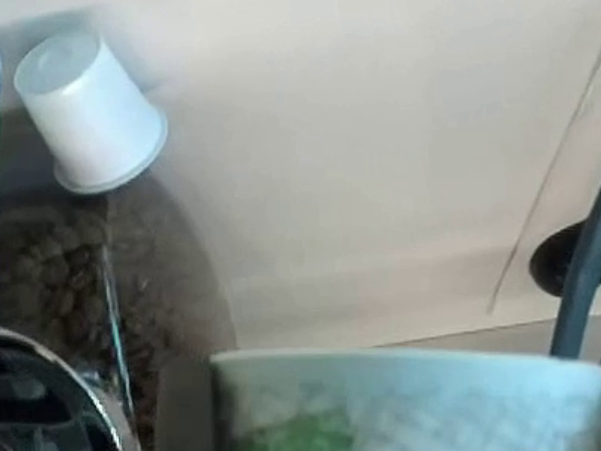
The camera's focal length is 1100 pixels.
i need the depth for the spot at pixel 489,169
It's 51.7 centimeters away.
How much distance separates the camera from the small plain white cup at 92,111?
40.8 centimeters, roughly.
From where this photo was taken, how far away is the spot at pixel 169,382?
Around 15.1 centimeters.
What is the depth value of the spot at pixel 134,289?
Around 42.4 centimeters.
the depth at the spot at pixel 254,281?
I'd say 57.9 centimeters.
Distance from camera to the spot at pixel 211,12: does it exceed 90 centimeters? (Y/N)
N.
